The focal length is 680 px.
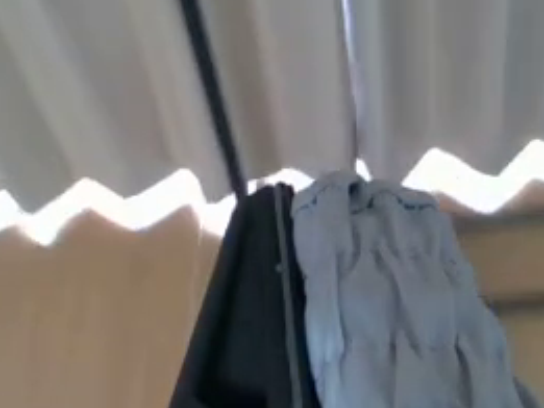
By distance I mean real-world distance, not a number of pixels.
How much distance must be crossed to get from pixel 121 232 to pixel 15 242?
212 millimetres

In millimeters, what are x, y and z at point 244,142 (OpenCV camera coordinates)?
(-47, -103, 1149)

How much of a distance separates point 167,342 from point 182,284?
11.0 cm

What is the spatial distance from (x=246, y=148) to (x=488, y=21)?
1.402 feet

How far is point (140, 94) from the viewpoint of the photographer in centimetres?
109.6

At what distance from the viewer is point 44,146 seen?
119.7 cm

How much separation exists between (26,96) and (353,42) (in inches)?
21.26

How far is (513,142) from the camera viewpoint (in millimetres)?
1119

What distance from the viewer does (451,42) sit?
98.7 centimetres

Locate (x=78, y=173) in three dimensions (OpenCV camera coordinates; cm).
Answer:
(-35.7, -5.6, 124.9)

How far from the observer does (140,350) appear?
1.084 metres

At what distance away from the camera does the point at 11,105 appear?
111.7 cm

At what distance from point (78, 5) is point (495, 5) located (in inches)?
22.09

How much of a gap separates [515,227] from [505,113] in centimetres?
18.7

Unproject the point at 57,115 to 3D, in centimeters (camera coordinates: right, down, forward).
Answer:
(-35.7, -14.7, 113.1)

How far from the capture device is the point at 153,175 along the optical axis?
1233mm

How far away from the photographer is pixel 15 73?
1.077 m

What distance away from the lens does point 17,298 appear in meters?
1.193
